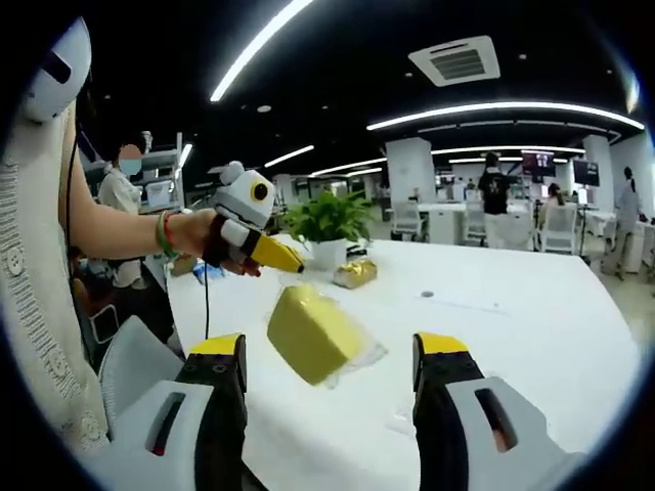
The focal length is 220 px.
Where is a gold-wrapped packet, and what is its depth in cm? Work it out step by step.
Pixel: (354, 273)
Opposite edges: (333, 283), (376, 264)
Apparent span = √((376 − 333)² + (283 − 264)²) = 47 px
Physical span ≈ 16.2 cm
Distance from the camera = focal length × physical span ÷ apparent span = 220 × 16.2 ÷ 47 = 75.8 cm
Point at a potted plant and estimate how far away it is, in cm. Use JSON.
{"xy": [329, 223], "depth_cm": 80.0}
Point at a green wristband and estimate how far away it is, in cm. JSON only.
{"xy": [162, 236], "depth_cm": 24.4}
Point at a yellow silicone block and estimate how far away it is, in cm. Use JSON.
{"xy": [310, 332], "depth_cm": 16.8}
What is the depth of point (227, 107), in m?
2.81
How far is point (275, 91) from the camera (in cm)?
269.4
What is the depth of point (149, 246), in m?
0.24
